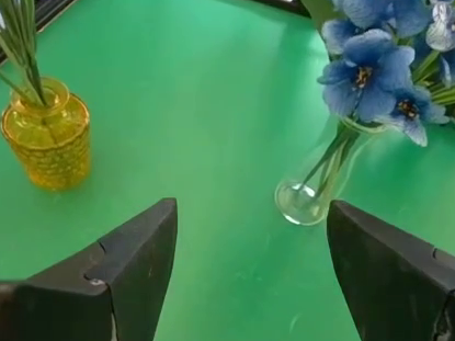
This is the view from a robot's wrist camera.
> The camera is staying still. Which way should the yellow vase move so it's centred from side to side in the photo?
right
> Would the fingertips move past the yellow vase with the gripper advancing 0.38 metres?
yes
